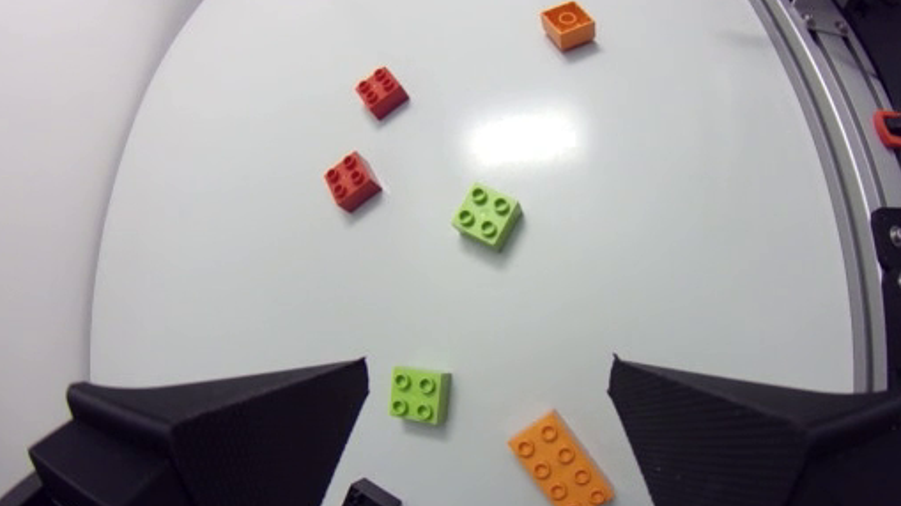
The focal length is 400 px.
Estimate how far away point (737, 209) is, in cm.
22.4
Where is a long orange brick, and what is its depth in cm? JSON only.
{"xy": [560, 464], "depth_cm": 20.0}
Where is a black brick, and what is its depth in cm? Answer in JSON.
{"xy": [369, 505], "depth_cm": 21.9}
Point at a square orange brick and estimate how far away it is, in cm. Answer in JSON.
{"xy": [569, 23], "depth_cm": 26.2}
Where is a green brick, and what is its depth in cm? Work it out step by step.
Position in the image: (420, 393)
Edges: (392, 393), (449, 400)
Size in pixels = sqrt((449 - 392)^2 + (400 - 393)^2) = 57 px
Physical size: about 3.4 cm
Distance from the camera = focal length * physical size / size in pixels = 400 * 3.4 / 57 = 23.9 cm
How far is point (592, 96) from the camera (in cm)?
26.5
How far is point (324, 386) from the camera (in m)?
0.09
